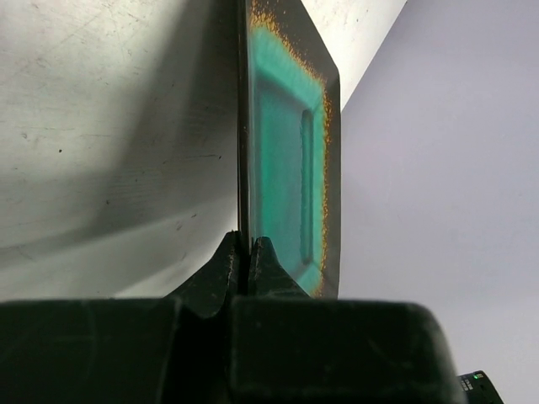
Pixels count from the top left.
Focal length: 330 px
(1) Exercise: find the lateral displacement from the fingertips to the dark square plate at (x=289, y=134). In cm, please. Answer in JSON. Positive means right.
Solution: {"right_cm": 2.2}
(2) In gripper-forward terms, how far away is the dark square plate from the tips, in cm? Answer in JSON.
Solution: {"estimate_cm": 9.2}
